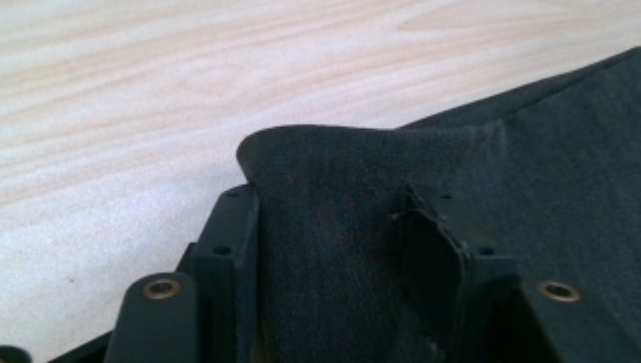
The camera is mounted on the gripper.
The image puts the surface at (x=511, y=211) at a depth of 133 mm.
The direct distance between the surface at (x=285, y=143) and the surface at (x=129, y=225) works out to 49 mm.
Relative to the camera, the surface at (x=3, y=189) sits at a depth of 110 mm.
